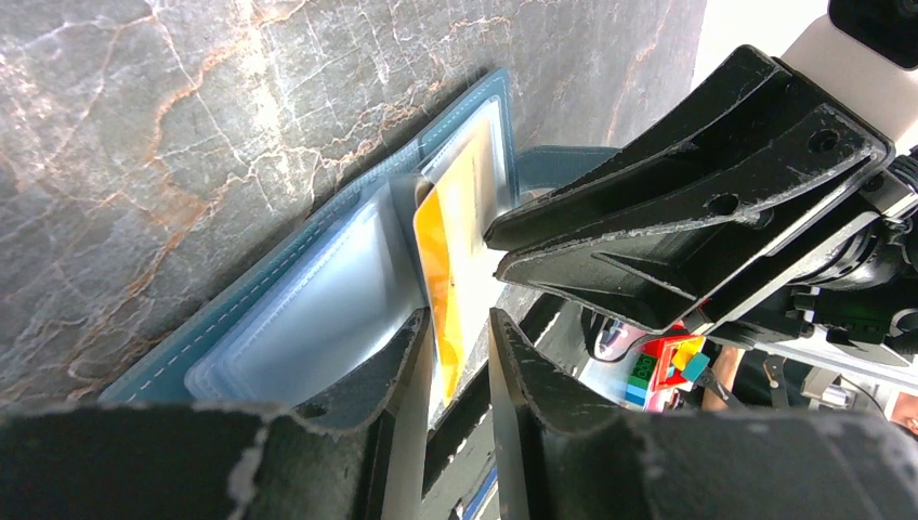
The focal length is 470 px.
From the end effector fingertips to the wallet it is 9.8 cm.
